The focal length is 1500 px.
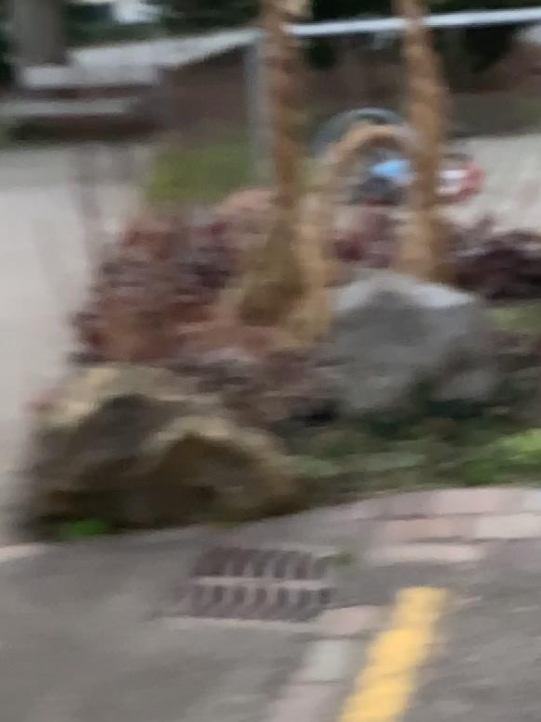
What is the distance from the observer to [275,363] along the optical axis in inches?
198

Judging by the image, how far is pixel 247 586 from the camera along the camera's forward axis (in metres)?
3.88

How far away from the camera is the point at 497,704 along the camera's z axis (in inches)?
123

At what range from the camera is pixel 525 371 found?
16.1 ft

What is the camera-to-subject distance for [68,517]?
437cm

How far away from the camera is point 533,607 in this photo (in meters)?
3.59

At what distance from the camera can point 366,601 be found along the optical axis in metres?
3.75

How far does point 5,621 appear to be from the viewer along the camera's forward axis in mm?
3798
